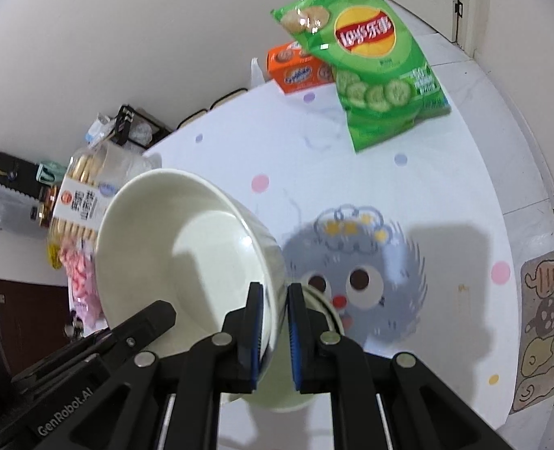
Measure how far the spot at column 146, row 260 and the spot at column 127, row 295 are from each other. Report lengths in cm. They're about 2.6 cm apart.
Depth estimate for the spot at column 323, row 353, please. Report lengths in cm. 7.2 cm or so.
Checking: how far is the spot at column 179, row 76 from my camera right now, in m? The depth is 0.833 m.
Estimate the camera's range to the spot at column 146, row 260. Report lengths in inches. Depth: 5.5 in.
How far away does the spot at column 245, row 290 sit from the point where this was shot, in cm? 14.5 cm, roughly.
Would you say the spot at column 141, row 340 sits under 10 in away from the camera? yes
